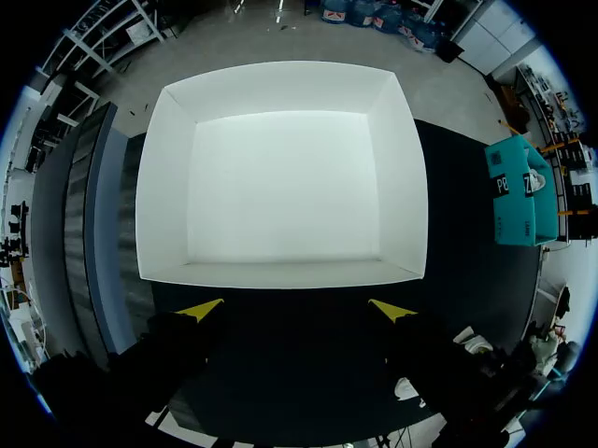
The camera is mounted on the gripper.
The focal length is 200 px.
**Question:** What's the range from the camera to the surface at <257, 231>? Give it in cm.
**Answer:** I'd estimate 34.4 cm.

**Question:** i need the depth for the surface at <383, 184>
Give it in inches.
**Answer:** The depth is 12.6 in.

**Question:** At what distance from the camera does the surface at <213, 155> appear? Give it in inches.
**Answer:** 13.5 in from the camera.

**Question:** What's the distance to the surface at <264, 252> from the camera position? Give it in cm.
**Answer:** Approximately 34.4 cm.

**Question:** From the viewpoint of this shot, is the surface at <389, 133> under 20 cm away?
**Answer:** No

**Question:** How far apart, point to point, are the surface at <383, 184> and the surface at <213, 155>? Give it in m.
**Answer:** That's roughly 0.323 m.

